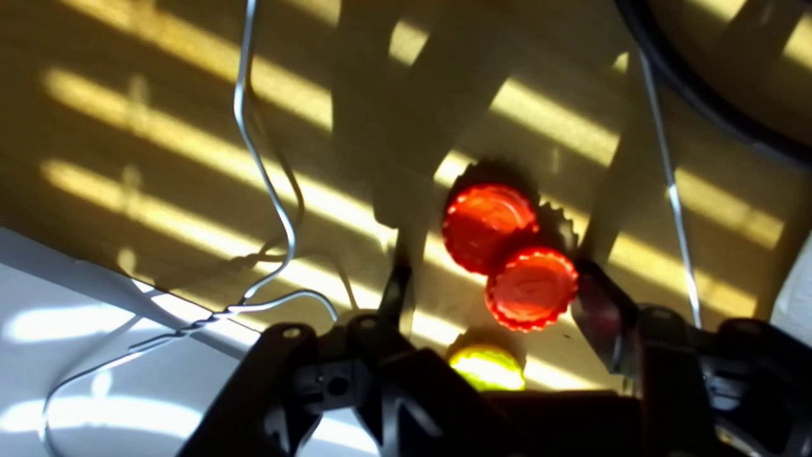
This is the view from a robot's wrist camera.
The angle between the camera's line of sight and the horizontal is 72 degrees.
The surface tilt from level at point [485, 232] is 1 degree.
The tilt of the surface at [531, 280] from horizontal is 4 degrees.
